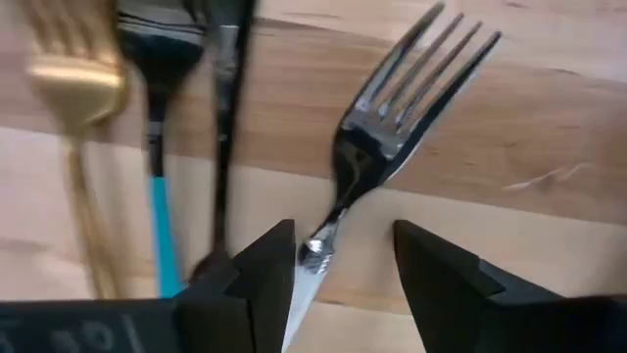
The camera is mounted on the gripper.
| the spot at pixel (458, 17) distance to camera | 9.0 centimetres |
| lens-to-spot at pixel (592, 170) distance | 10.6 centimetres |
| range to the gold fork near (73, 89) | 9.8 centimetres |
